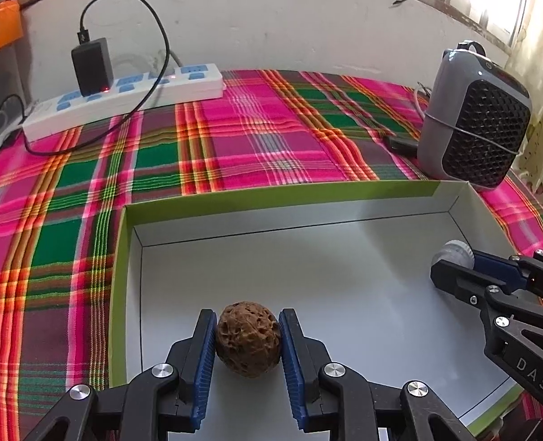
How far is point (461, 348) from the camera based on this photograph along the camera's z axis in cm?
12.6

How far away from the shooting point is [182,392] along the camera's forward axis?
0.213 feet

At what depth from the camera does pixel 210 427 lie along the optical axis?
9.1 cm

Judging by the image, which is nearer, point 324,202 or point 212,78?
point 324,202

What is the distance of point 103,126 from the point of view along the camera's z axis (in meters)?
0.25

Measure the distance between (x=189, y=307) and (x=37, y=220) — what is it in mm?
146

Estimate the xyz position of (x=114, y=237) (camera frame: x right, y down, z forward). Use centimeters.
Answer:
(-9.7, 0.9, 15.2)

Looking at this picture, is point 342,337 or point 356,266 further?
point 356,266

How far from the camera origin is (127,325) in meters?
0.10

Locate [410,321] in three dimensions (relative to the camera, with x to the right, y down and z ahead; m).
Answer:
(0.081, 0.055, 0.136)

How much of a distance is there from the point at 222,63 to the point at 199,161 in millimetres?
298

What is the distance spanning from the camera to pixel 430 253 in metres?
0.17

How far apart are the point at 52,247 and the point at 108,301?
0.07m

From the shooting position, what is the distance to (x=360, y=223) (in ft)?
0.58

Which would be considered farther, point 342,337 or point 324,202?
point 324,202

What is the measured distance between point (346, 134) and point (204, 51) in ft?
0.96

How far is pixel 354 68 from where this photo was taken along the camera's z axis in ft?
1.48
